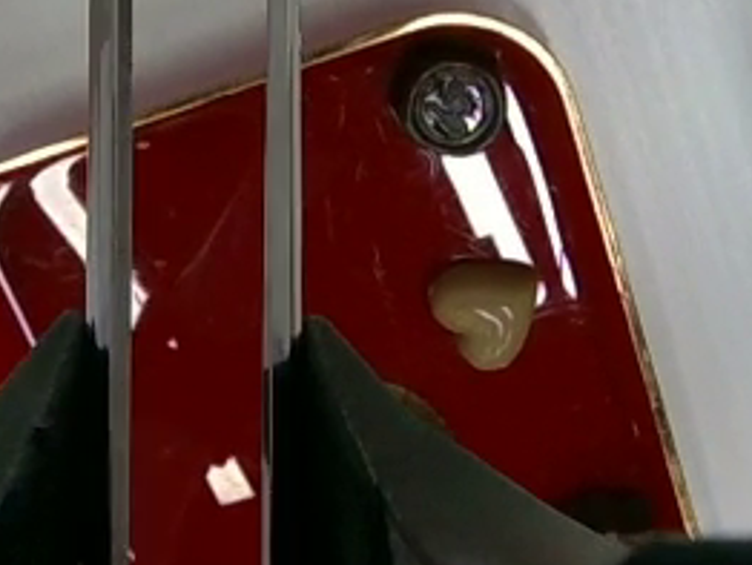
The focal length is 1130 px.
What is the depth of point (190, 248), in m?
0.30
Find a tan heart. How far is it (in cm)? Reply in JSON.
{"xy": [486, 299], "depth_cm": 28.8}
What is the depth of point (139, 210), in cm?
30.1
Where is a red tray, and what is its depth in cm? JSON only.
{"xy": [569, 417], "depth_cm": 30.7}
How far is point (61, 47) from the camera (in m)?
0.29
